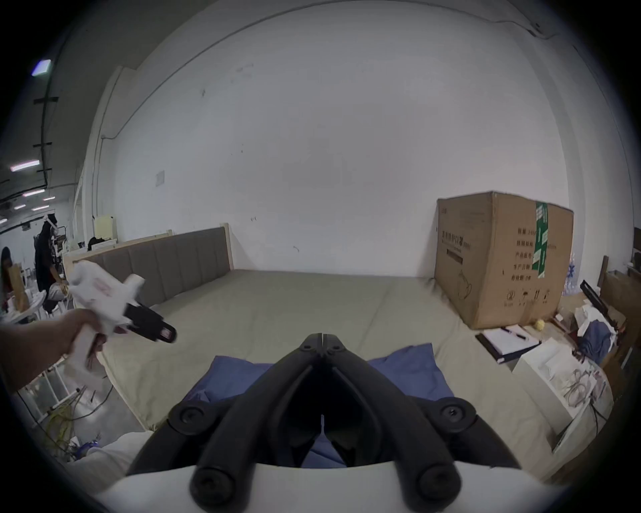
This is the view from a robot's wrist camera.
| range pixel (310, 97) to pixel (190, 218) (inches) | 58.4 |
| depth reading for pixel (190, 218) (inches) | 60.1 |
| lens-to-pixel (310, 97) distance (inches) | 40.7 |
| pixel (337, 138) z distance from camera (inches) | 42.2 |
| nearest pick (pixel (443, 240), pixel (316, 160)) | pixel (443, 240) |
